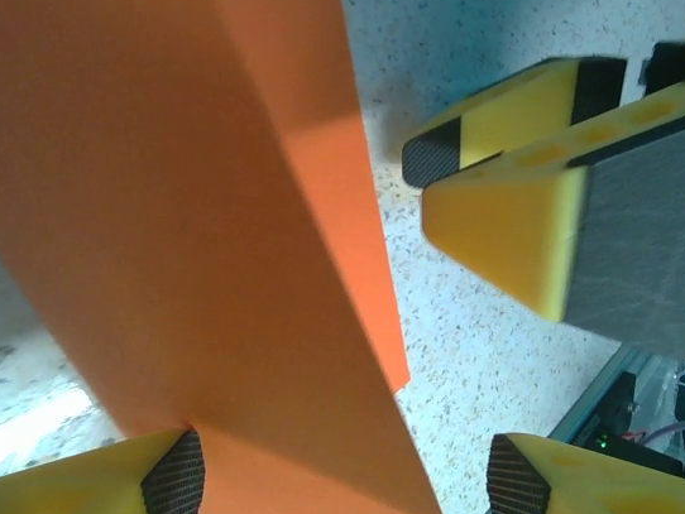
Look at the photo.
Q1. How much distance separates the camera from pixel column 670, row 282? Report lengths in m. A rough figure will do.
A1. roughly 0.10 m

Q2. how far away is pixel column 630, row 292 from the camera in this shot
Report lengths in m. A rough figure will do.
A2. roughly 0.10 m

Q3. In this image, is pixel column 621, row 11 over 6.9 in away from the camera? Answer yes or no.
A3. yes

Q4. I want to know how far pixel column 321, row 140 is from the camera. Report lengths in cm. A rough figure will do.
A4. roughly 15 cm

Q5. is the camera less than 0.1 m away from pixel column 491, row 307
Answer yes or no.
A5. no

